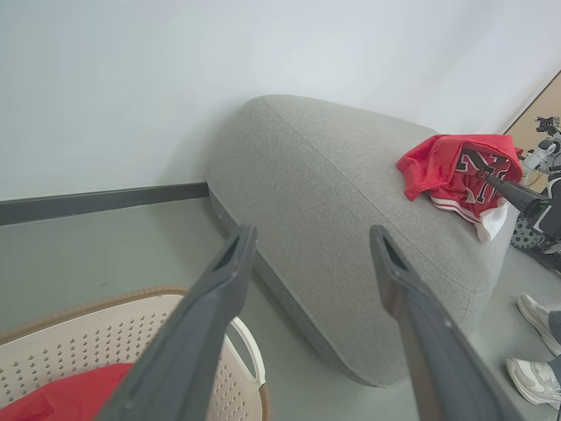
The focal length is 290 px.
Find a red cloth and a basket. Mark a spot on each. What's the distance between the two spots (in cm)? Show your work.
Red cloth: at (442, 164), depth ≈ 43.1 cm
Basket: at (94, 337), depth ≈ 32.0 cm
Offset in the image plane ≈ 50.4 cm
Depth offset = 43.1 - 32.0 = 11.1 cm
Total distance = √(offset in the image plane² + depth offset²) = √(50.4² + 11.1²) = 51.6 cm
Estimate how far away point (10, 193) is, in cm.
42.5
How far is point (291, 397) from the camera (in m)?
0.499
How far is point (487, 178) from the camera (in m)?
0.415
